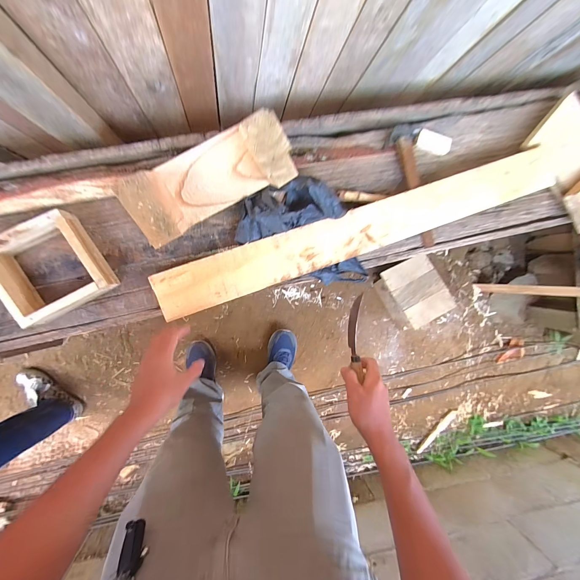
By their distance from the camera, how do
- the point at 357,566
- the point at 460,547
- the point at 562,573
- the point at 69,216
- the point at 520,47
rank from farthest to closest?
the point at 460,547
the point at 562,573
the point at 520,47
the point at 69,216
the point at 357,566

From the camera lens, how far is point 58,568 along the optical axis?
29.6cm

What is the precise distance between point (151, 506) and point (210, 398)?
506 mm

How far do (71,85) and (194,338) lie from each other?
908mm

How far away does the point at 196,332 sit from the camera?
1217 mm

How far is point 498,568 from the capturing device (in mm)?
998

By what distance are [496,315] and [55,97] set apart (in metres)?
1.816

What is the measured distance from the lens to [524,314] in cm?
147.4

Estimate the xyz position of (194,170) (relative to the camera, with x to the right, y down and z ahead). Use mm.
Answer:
(-180, -226, 542)

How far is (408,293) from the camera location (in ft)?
4.017

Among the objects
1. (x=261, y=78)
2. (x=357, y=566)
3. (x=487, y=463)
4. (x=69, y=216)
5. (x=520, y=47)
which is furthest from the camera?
(x=487, y=463)

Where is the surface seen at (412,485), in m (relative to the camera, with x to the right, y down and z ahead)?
(0.162, 0.260, 0.381)

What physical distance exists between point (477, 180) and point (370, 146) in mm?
264

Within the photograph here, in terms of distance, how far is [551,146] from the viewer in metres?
0.681

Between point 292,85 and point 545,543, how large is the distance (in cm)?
165.6

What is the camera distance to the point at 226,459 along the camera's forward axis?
130.4 centimetres

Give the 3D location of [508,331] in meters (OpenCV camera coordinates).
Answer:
(1.146, 0.216, 1.501)

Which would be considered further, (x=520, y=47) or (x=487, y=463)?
(x=487, y=463)

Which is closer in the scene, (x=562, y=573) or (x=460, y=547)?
(x=562, y=573)

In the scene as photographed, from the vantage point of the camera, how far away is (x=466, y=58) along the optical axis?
0.691m

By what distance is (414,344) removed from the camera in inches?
51.95

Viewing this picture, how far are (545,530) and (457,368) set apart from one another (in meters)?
0.642

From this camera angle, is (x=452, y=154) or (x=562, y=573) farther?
(x=562, y=573)
